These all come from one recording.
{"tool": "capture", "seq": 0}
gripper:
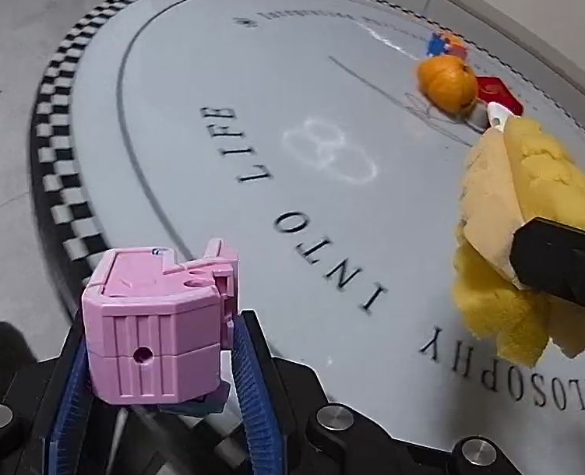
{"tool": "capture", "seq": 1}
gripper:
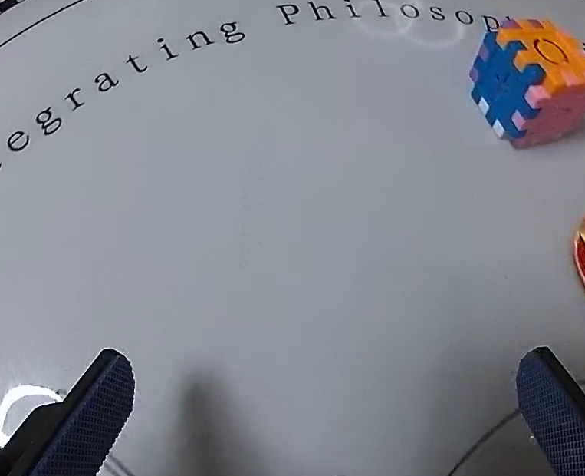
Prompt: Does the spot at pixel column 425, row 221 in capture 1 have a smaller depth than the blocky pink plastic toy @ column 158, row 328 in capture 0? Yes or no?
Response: no

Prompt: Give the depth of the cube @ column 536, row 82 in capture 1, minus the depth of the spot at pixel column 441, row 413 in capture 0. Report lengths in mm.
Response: -76 mm

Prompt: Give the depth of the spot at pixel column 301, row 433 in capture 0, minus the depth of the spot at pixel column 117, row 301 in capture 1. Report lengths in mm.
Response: -64 mm

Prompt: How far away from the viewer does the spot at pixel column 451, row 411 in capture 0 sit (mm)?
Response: 231 mm

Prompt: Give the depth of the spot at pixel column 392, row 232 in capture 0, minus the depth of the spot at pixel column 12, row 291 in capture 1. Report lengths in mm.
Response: 166 mm

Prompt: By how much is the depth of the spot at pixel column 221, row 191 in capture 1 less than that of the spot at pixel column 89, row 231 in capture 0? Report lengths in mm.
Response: 60 mm

